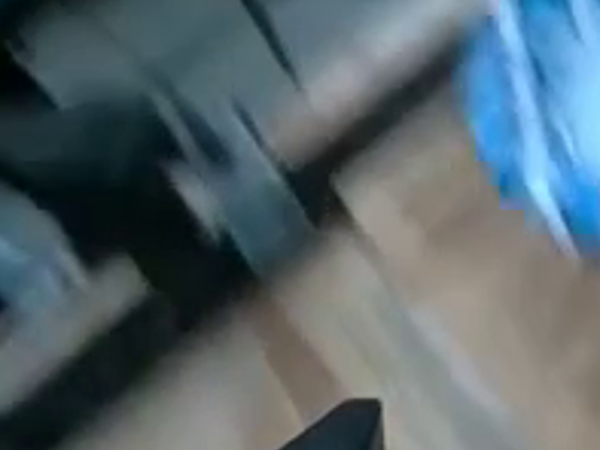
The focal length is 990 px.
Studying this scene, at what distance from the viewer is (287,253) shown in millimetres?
677

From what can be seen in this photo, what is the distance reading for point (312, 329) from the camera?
0.614 metres

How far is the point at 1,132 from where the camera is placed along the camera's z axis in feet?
1.995

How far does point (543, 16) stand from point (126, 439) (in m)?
0.425

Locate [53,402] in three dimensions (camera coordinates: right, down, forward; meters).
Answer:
(-0.165, 0.123, 0.706)

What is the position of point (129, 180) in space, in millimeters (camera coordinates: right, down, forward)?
(-100, -26, 623)

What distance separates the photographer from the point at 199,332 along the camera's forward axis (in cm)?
67.5

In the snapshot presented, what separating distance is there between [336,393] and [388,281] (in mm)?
79

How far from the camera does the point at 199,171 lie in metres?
0.798

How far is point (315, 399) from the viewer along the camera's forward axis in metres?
0.575

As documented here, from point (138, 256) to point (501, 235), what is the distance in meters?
0.244

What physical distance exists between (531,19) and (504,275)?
24.3 cm

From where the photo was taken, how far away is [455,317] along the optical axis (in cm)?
55.3

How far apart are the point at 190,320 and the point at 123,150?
0.136 m

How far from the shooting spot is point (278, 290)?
25.80 inches

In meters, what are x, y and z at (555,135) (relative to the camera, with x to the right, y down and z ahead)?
(0.079, -0.028, 0.297)

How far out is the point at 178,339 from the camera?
686 millimetres
